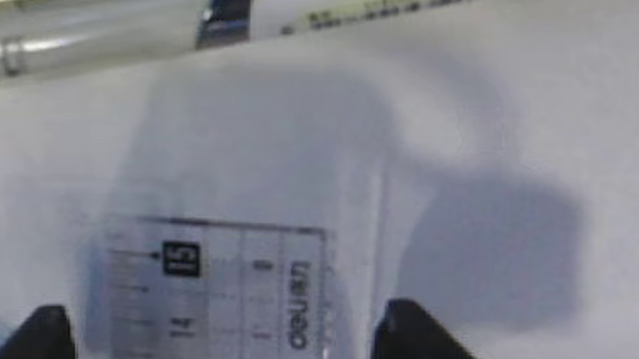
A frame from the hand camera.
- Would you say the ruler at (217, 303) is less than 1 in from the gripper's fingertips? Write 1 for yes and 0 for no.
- 1
